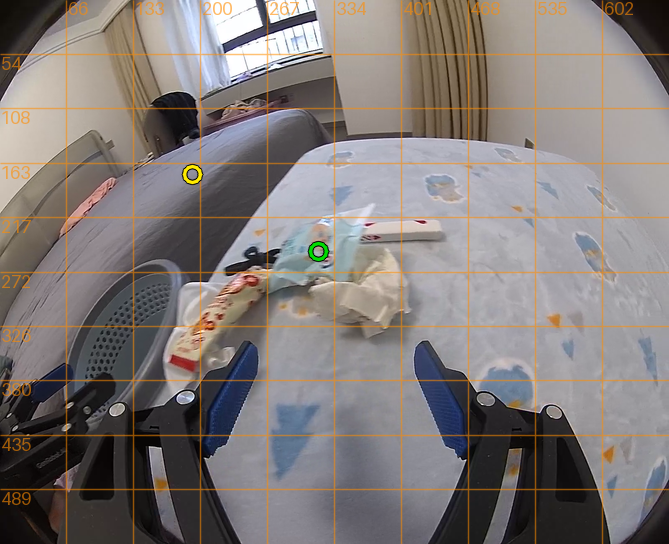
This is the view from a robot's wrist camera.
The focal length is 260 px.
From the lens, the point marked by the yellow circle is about 561 millimetres away.
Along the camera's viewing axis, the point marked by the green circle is 202 millimetres out.
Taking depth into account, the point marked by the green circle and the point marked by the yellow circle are 580 millimetres apart.
